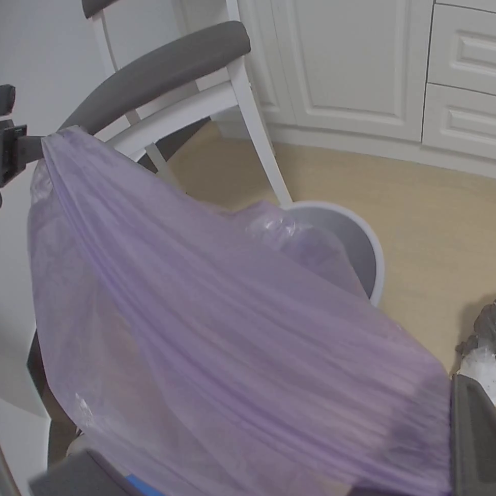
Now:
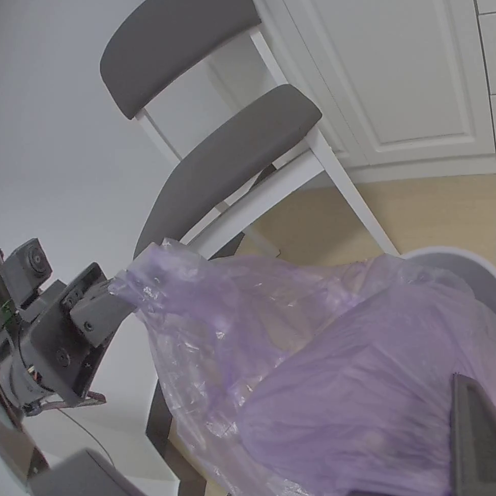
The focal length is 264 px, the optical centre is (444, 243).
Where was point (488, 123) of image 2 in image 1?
[419, 110]
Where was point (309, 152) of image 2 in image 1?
[228, 84]
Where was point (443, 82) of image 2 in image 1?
[386, 59]
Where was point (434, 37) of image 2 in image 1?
[389, 13]
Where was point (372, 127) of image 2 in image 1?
[308, 87]
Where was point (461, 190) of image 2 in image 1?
[380, 171]
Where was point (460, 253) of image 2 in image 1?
[343, 212]
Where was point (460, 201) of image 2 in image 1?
[375, 181]
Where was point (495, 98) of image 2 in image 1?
[431, 88]
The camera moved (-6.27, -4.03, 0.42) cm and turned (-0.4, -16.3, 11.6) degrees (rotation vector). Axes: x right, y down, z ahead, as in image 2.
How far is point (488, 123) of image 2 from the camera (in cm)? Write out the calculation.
Same point in image 1: (419, 110)
Lens distortion: too large to triangulate
Depth ≈ 63.1 cm
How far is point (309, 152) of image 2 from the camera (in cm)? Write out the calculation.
Same point in image 1: (228, 84)
Lens distortion: too large to triangulate
Depth ≈ 35.6 cm
